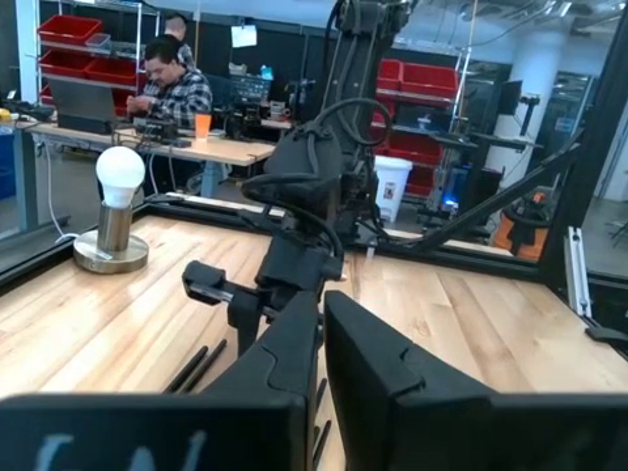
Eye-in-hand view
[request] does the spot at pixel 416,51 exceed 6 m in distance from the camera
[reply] nope
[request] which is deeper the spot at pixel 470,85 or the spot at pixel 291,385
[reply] the spot at pixel 470,85
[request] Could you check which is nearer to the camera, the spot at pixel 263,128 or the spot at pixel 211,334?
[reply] the spot at pixel 211,334
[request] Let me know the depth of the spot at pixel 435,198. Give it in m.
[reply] about 3.76 m
